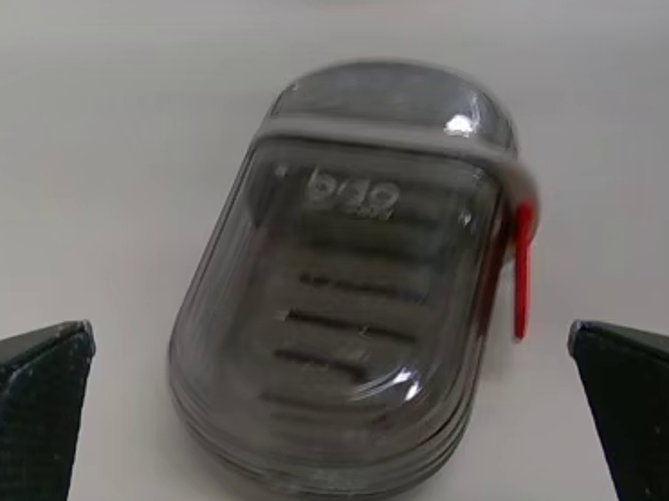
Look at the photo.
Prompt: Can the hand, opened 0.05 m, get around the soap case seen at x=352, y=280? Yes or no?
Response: no

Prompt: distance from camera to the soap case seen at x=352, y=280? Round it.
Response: 15 cm

